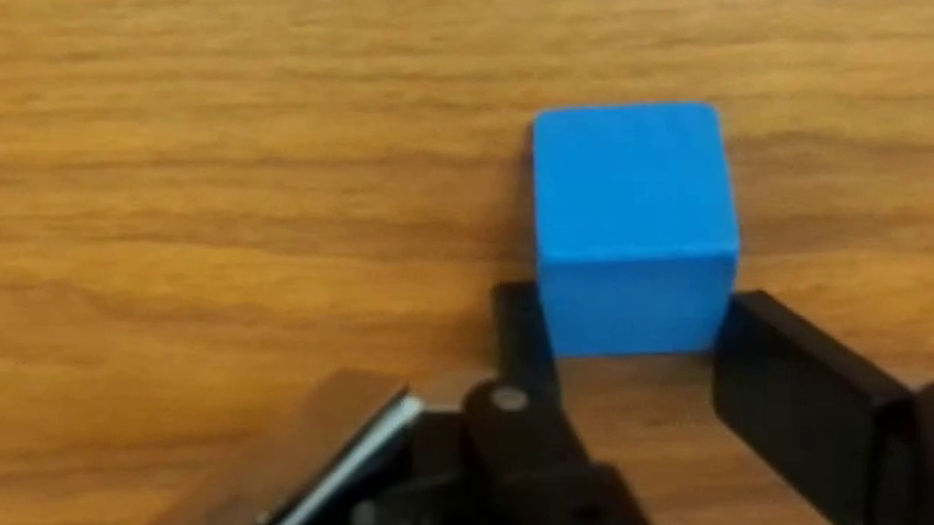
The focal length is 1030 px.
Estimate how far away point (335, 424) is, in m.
0.118
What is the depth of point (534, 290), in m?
0.164
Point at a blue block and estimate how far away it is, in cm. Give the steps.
Location: (635, 198)
Endpoints: (630, 106), (642, 355)
Apparent span = √((642 - 630)² + (355 - 106)²) = 249 px
True span ≈ 4.0 cm
Distance = focal length · true span / apparent span = 1030 · 4.0 / 249 = 16.5 cm
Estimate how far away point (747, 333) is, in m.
0.159
